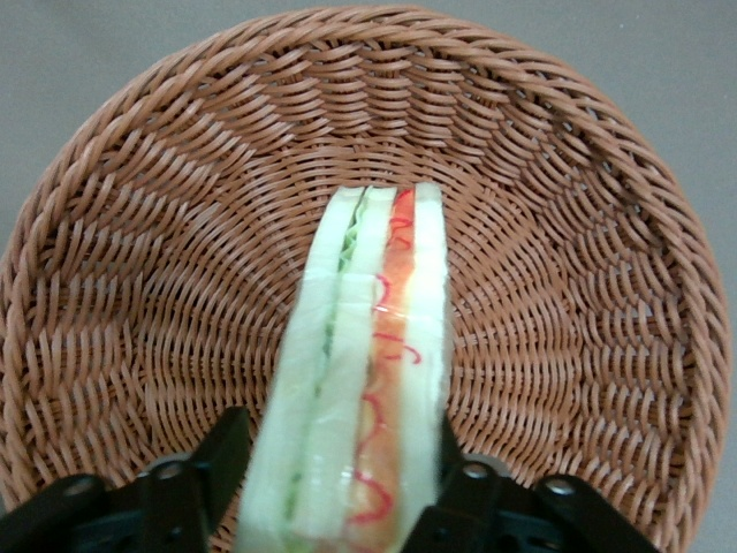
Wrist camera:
Query: Depth estimate for the point at 405,146, please. (Unit: centimetres) Use a full sentence.
Result: The estimated depth of the point at 405,146 from the camera is 21.1 cm.
Query: How far is the point at 337,67 away from the point at 536,280 in centimetres? Use a full sentence.
Result: distance from the point at 337,67 to the point at 536,280 is roughly 13.0 cm
Query: Please verify whether the lens is less than 40 cm from the point at 636,207. Yes or no?
Result: Yes.
Query: Figure out whether the point at 373,380 or the point at 709,371 is nearer the camera. Use a full sentence.
Result: Of the two, the point at 709,371 and the point at 373,380, the one nearest the camera is the point at 373,380.
Query: Measure the straight-line distance from the point at 405,146 to the point at 636,207. (Unit: centimetres) Use a full sentence.
Result: Between the point at 405,146 and the point at 636,207, the distance is 10.2 cm.
